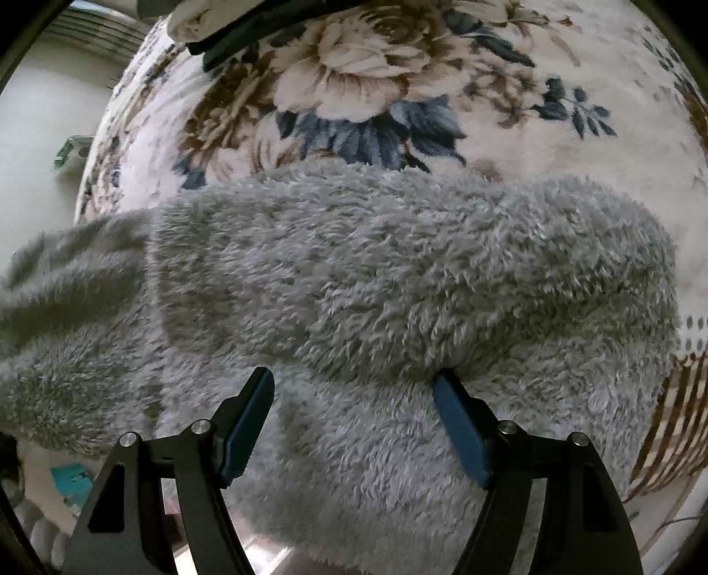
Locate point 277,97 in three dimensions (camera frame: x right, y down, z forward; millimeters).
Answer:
(-75, -203, 208)

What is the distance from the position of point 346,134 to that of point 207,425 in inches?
8.12

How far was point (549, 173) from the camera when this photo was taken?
0.127m

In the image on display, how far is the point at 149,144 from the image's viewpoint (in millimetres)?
311

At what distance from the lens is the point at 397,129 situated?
168mm

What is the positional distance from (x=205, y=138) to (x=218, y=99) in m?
0.062

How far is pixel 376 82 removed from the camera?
0.561 feet

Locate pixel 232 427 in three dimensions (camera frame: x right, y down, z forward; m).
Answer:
(-0.039, 0.041, 0.075)

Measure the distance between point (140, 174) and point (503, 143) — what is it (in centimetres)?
50.5

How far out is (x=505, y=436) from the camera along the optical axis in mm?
65

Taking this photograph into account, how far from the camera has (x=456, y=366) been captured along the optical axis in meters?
0.114

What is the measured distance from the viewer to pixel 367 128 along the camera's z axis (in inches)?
6.94

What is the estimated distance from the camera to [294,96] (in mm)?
200

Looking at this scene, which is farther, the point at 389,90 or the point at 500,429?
the point at 389,90

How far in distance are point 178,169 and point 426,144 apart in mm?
305

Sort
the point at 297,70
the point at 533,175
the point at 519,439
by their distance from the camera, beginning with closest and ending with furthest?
1. the point at 519,439
2. the point at 533,175
3. the point at 297,70

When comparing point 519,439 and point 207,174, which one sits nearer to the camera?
point 519,439
